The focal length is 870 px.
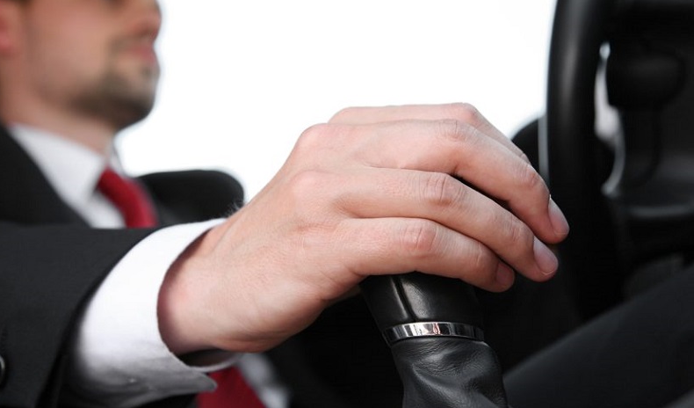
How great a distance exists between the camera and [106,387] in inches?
25.0

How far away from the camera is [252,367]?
127 cm

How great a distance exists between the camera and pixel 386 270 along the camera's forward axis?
1.37 feet

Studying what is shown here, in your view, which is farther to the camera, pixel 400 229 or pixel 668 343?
pixel 668 343

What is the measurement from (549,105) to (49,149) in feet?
2.80

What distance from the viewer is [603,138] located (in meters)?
0.86

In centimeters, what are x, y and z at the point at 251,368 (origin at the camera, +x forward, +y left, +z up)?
(127, 14, -24)

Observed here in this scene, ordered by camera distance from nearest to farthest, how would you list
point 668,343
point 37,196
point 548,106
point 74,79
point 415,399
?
point 415,399, point 668,343, point 548,106, point 37,196, point 74,79

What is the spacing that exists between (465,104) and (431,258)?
0.31ft

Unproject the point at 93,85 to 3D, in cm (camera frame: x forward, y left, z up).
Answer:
(136, 40, 18)

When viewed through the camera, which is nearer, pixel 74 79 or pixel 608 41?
pixel 608 41

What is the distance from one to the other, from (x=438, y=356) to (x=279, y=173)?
0.15 m

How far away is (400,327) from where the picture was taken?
41 centimetres

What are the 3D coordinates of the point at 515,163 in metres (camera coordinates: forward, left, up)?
(0.43, -0.08, 0.02)

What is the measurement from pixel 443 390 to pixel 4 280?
0.37m

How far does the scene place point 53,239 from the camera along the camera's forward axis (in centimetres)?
63

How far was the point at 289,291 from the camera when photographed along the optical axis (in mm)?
475

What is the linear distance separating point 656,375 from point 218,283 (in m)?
0.28

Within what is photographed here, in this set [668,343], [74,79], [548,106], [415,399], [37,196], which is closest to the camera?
[415,399]

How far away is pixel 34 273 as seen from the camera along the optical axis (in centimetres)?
60

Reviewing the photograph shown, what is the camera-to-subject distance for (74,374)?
0.62 meters

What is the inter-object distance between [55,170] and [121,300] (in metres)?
0.76

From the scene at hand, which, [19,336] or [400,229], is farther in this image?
[19,336]
